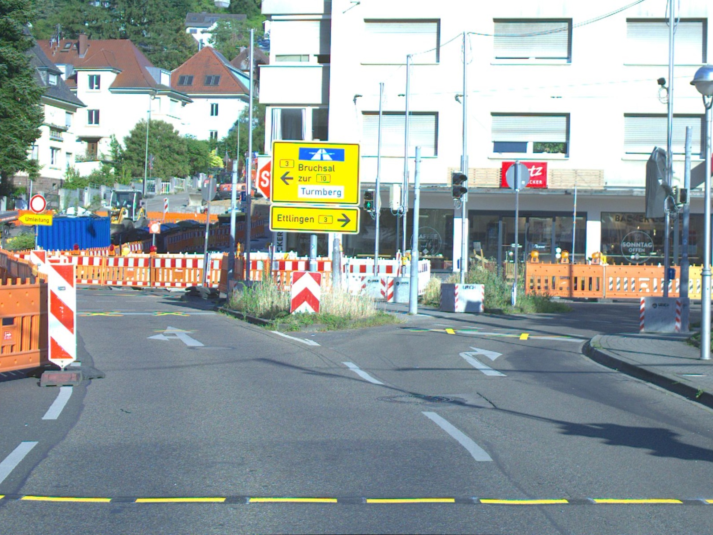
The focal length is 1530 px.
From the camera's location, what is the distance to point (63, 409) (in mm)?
13939

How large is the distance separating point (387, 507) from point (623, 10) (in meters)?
41.0

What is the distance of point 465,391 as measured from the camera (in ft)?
52.4

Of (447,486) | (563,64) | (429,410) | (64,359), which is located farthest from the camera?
(563,64)

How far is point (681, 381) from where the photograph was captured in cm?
1690

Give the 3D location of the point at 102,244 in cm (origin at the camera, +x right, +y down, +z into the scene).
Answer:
(-966, -85, 5802)

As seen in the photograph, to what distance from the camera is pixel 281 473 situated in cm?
1000

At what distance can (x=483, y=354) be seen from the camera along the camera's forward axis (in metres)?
21.2

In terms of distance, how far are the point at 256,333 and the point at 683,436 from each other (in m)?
13.7

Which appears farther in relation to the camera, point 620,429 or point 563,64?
point 563,64

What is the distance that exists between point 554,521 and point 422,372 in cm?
1014

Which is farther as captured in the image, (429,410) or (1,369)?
(1,369)

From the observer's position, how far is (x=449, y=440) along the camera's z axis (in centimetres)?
1188

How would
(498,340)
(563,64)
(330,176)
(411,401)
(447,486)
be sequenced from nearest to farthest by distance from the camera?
(447,486) < (411,401) < (498,340) < (330,176) < (563,64)

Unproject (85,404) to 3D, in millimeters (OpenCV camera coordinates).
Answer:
(-2536, 1269, 14322)

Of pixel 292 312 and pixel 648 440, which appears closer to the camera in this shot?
pixel 648 440

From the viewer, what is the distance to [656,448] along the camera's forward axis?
1165 centimetres

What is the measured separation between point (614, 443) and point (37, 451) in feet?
14.5

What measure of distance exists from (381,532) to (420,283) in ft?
94.7

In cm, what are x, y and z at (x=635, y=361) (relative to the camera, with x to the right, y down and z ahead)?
(359, 120, 1960)

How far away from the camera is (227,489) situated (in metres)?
9.52

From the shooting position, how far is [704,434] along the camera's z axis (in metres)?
12.6

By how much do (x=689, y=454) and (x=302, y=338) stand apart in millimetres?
13225
